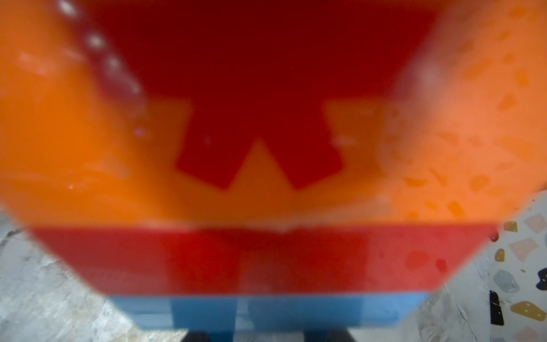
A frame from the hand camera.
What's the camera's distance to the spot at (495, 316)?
14.8 inches
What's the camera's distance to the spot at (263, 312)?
2.0 inches
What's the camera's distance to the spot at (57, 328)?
6.6 inches
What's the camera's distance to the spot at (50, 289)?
6.8 inches
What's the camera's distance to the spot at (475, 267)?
14.0 inches
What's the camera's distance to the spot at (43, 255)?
6.9 inches
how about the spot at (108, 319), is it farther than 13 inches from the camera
No
